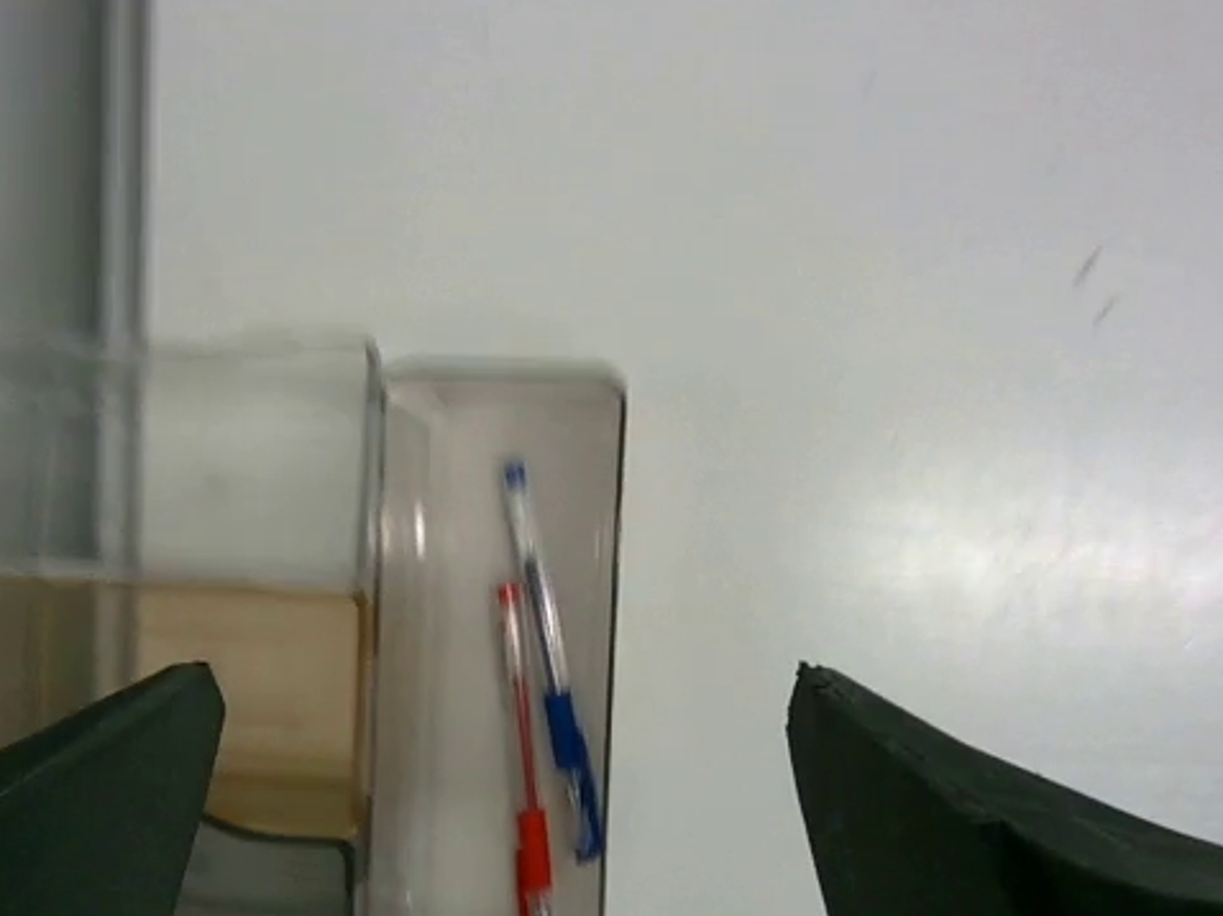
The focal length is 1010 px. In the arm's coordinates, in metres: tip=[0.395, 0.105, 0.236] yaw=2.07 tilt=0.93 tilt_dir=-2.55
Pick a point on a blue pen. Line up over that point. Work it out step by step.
Blue pen: pixel (556, 692)
Spot straight below the gripper: (597, 644)
Gap right in the picture ~ -0.015 m
Gap up in the picture ~ -0.017 m
Picture right, in the arm's axes = (cos(yaw), sin(yaw)) = (cos(2.07), sin(2.07)) = (-0.479, 0.878)
Picture up, in the arm's axes = (-sin(yaw), cos(yaw)) = (-0.878, -0.479)
Move = gap right * picture right + gap up * picture up = -0.015 * (-0.479, 0.878) + (-0.017) * (-0.878, -0.479) = (0.022, -0.005) m
Target = tip + move = (0.395, 0.105) + (0.022, -0.005) = (0.417, 0.100) m
Length of the move = sqrt(0.022**2 + (-0.005)**2) = 0.023 m
Lined up already (within 0.02 m)? 0.023 >= 0.02, so no
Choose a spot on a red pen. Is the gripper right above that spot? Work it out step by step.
Red pen: pixel (530, 820)
Spot straight below the gripper: (597, 644)
Gap right in the picture ~ -0.026 m
Gap up in the picture ~ -0.064 m
Picture right, in the arm's axes = (cos(yaw), sin(yaw)) = (cos(2.07), sin(2.07)) = (-0.479, 0.878)
Picture up, in the arm's axes = (-sin(yaw), cos(yaw)) = (-0.878, -0.479)
Move = gap right * picture right + gap up * picture up = -0.026 * (-0.479, 0.878) + (-0.064) * (-0.878, -0.479) = (0.069, 0.008) m
Target = tip + move = (0.395, 0.105) + (0.069, 0.008) = (0.464, 0.113) m
Length of the move = sqrt(0.069**2 + 0.008**2) = 0.069 m
Lined up (within 0.02 m)? 0.069 >= 0.02, so no
